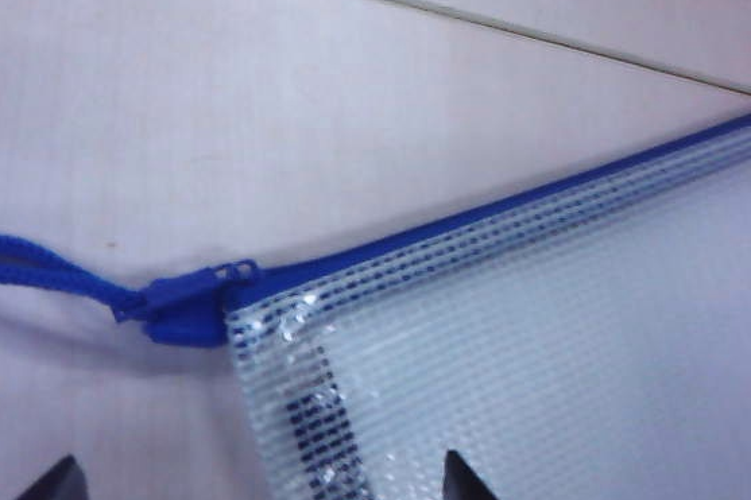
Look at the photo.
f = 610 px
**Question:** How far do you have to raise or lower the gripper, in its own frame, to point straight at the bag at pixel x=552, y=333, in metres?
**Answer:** 0.029 down

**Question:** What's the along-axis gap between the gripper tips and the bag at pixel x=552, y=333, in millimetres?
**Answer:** 63

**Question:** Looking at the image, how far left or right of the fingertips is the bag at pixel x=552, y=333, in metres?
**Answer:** 0.067 to the right

